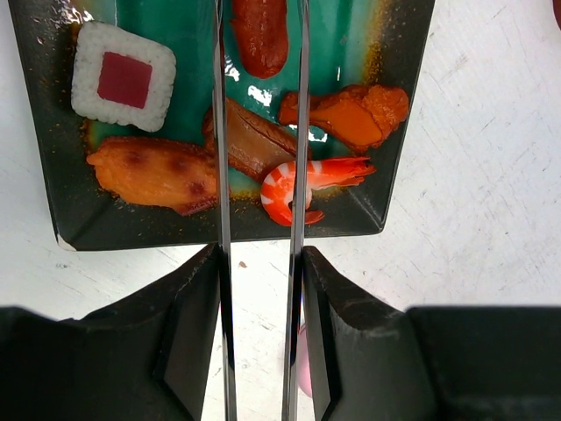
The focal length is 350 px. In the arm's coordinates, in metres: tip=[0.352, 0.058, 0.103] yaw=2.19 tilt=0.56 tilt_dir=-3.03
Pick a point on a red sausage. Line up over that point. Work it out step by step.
Red sausage: at (259, 19)
Where the gripper would land: (231, 196)
Error right in the image: about 0.014 m
Error up in the image: about 0.095 m
Image right, in the arm's axes = (cos(yaw), sin(yaw)) = (cos(2.19), sin(2.19)) = (-0.580, 0.814)
Image up, in the arm's axes = (-sin(yaw), cos(yaw)) = (-0.814, -0.580)
Move = error right * image right + error up * image up = 0.014 * (-0.580, 0.814) + 0.095 * (-0.814, -0.580) = (-0.085, -0.044) m
New position = tip + move = (0.352, 0.058) + (-0.085, -0.044) = (0.267, 0.014) m
Length of the move = sqrt((-0.085)^2 + (-0.044)^2) = 0.096 m
Lined up to begin with (within 0.02 m)? 0.096 >= 0.02, so no
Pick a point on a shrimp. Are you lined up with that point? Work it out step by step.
Shrimp: at (337, 171)
Where the gripper would land: (231, 196)
Error right in the image: about 0.062 m
Error up in the image: about 0.016 m
Image right, in the arm's axes = (cos(yaw), sin(yaw)) = (cos(2.19), sin(2.19)) = (-0.580, 0.814)
Image up, in the arm's axes = (-sin(yaw), cos(yaw)) = (-0.814, -0.580)
Move = error right * image right + error up * image up = 0.062 * (-0.580, 0.814) + 0.016 * (-0.814, -0.580) = (-0.049, 0.041) m
New position = tip + move = (0.352, 0.058) + (-0.049, 0.041) = (0.303, 0.099) m
Length of the move = sqrt((-0.049)^2 + 0.041^2) = 0.064 m
Lined up (within 0.02 m)? 0.064 >= 0.02, so no
